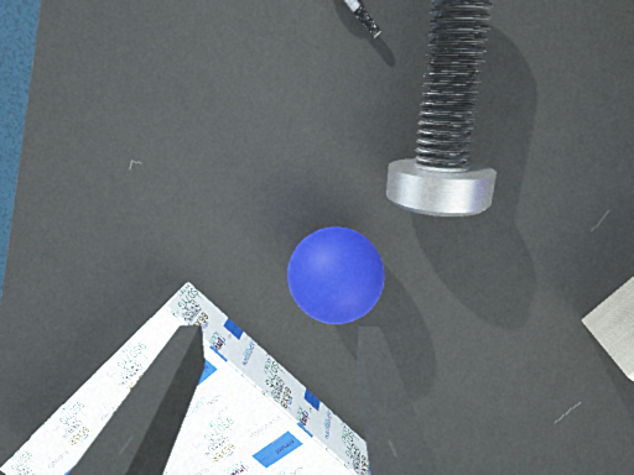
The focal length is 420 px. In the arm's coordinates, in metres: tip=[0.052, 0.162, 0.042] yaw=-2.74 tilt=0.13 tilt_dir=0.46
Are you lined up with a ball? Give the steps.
Ball: pixel (336, 275)
Spot straight below the gripper: (308, 268)
Gap right in the picture ≈ 0.011 m
Gap up in the picture ≈ 0.000 m
Picture right, in the arm's axes = (cos(yaw), sin(yaw)) = (cos(-2.74), sin(-2.74)) = (-0.920, -0.391)
Picture up, in the arm's axes = (-sin(yaw), cos(yaw)) = (0.391, -0.920)
Move = gap right · picture right + gap up · picture up = 0.011 · (-0.920, -0.391) + 0.000 · (0.391, -0.920) = (-0.010, -0.004) m
Goal = tip + move = (0.052, 0.162) + (-0.010, -0.004) = (0.042, 0.158) m
Distance to move = √((-0.010)² + (-0.004)²) = 0.011 m
Lined up (within 0.02 m)? 0.011 < 0.02, so yes
